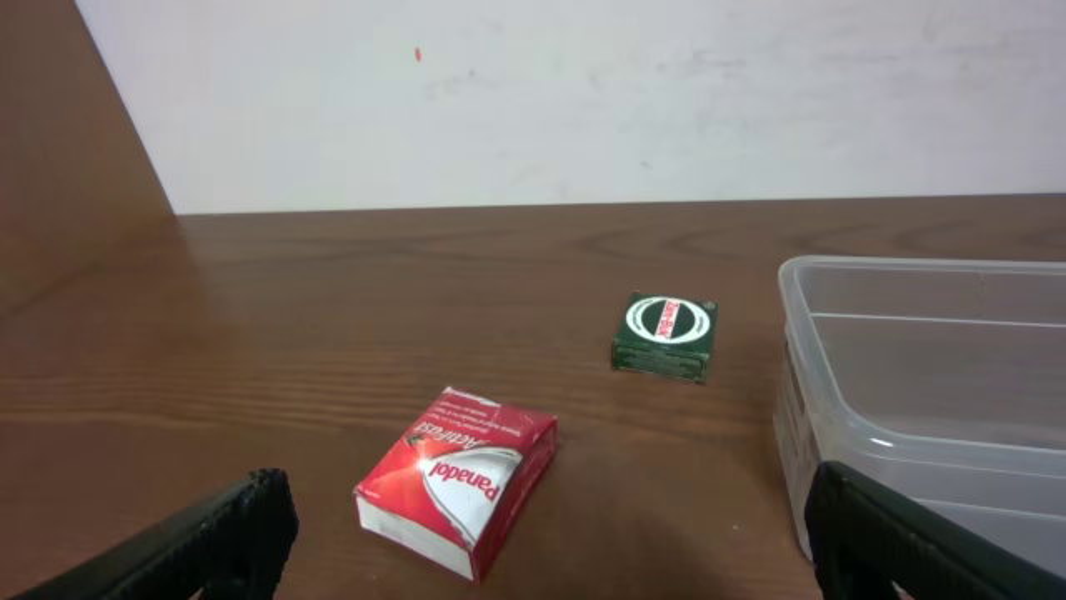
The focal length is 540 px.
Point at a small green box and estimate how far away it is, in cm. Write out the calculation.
Position in the image: (663, 340)
Edges: (619, 328), (711, 343)
Size in pixels = sqrt((711 - 619)^2 + (343 - 328)^2) = 93 px
Physical size: about 6.0 cm
Distance = focal length * physical size / size in pixels = 540 * 6.0 / 93 = 34.8 cm
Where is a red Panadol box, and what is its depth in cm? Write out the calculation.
Position in the image: (442, 494)
Edges: (411, 547), (494, 402)
Size in pixels = sqrt((494 - 411)^2 + (547 - 402)^2) = 167 px
Physical size: about 8.2 cm
Distance = focal length * physical size / size in pixels = 540 * 8.2 / 167 = 26.5 cm
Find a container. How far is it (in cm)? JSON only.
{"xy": [923, 394], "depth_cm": 32.2}
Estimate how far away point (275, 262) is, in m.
0.558
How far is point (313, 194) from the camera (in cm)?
65.4
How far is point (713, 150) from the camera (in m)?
0.564
